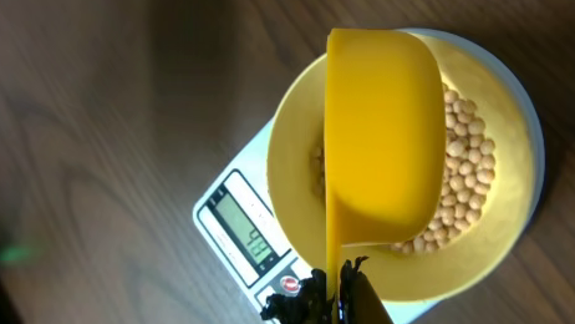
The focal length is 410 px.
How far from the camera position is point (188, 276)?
328mm

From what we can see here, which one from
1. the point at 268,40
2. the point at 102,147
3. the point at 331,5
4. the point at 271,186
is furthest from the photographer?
the point at 102,147

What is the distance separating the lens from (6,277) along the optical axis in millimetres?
427

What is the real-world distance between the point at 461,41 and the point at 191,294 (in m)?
0.27

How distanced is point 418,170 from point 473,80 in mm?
100

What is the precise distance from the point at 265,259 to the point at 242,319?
0.211 feet

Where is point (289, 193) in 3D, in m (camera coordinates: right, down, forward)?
(0.001, 0.016, 0.207)

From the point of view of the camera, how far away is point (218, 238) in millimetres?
296

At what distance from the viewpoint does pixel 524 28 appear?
21.8 cm

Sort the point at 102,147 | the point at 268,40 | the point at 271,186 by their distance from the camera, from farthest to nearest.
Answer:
1. the point at 102,147
2. the point at 268,40
3. the point at 271,186

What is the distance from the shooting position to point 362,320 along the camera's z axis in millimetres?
70

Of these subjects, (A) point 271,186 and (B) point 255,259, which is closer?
(A) point 271,186

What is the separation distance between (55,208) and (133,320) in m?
0.13

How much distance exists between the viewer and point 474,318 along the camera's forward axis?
9.27 inches

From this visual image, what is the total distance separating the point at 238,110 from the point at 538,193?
203 millimetres

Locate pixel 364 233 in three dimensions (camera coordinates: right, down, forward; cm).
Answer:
(1.8, 1.7, 9.5)

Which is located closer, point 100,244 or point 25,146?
point 100,244

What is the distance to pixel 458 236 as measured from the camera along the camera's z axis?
0.646 ft

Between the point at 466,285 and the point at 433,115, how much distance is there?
0.09 metres

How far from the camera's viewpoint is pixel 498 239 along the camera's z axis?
0.16 meters

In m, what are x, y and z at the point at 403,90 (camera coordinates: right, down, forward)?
(0.029, -0.018, 0.097)

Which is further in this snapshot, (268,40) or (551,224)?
(268,40)

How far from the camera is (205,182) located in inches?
12.51
